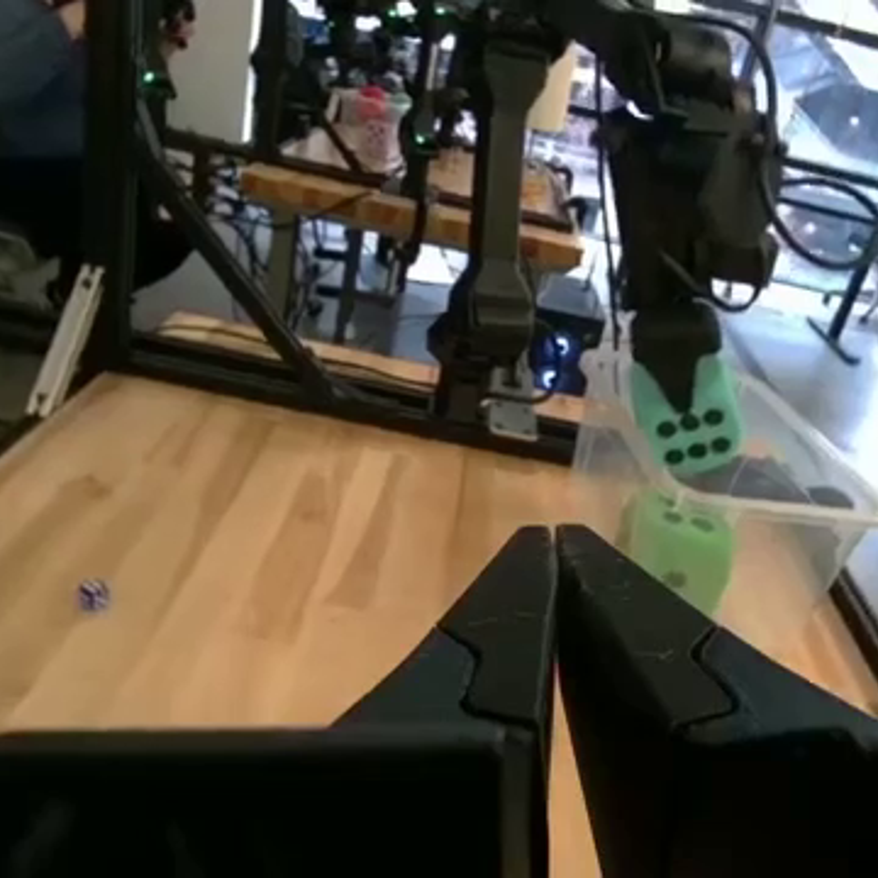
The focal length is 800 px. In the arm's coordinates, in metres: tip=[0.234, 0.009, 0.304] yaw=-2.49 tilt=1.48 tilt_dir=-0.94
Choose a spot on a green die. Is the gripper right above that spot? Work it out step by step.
Green die: pixel (679, 540)
Spot straight below the gripper: below the image
Gap right in the image ≈ 0.157 m
Gap up in the image ≈ 0.363 m
Image right, in the arm's axes = (cos(yaw), sin(yaw)) = (cos(-2.49), sin(-2.49)) = (-0.795, -0.606)
Image up, in the arm's axes = (-sin(yaw), cos(yaw)) = (0.606, -0.795)
Move = gap right × image right + gap up × image up = 0.157 × (-0.795, -0.606) + 0.363 × (0.606, -0.795) = (0.095, -0.384) m
New position = tip + move = (0.234, 0.009) + (0.095, -0.384) = (0.329, -0.375) m
Distance to move = √(0.095² + (-0.384)²) = 0.396 m
Lined up (within 0.02 m)? 0.396 ≥ 0.02, so no
